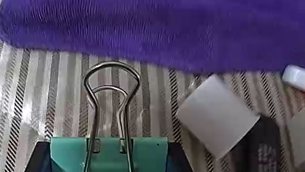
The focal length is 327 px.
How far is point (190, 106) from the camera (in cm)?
14.7
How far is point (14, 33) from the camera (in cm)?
16.8
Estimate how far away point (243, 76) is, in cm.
18.6
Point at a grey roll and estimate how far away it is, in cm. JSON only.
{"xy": [215, 116], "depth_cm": 14.1}
